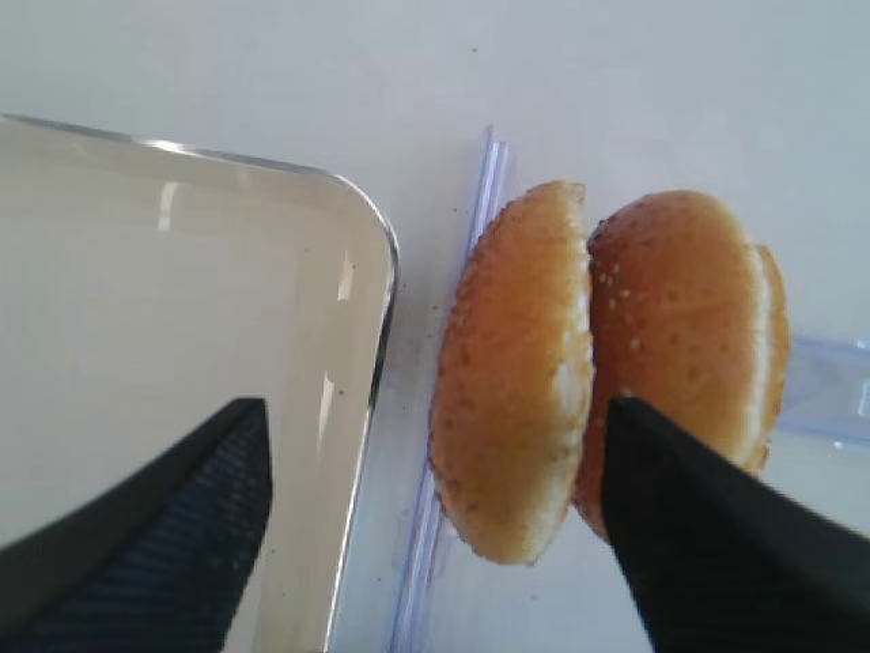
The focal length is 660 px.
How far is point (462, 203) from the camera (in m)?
0.23
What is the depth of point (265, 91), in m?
0.22
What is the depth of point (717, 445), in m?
0.14
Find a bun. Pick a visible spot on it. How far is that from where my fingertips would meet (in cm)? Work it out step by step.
Where the fingertips would meet: pixel (436, 441), depth ≈ 12.2 cm
Bun: pixel (514, 367), depth ≈ 13.2 cm
Forward = object depth − fingertip depth = 13.2 − 12.2 = 1.0 cm
Right of the fingertips ≈ 1.5 cm
Down from the fingertips ≈ -1.3 cm
Straight-line distance = √(forward² + right² + down²) = √(1.0² + 1.5² + (-1.3)²) = 2.2 cm
